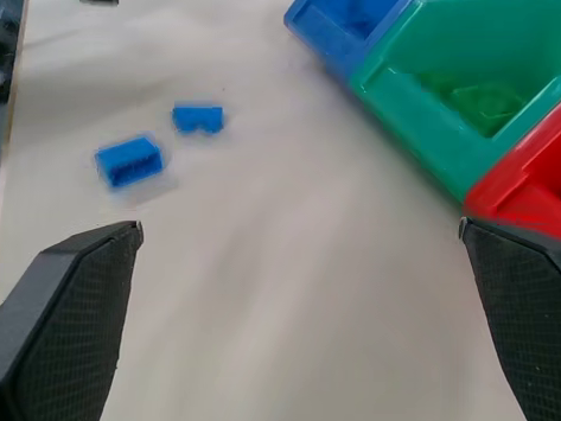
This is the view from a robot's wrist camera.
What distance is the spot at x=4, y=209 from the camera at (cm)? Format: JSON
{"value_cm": 23.2}
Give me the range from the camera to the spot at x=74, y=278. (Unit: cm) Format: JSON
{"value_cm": 7.0}
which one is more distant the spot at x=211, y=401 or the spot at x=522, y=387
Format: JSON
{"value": "spot at x=211, y=401"}
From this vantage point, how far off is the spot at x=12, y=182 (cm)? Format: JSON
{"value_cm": 24.9}
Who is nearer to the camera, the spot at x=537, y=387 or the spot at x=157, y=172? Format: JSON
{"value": "spot at x=537, y=387"}
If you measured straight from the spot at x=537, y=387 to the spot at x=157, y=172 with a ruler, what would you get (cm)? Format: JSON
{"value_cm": 21.9}
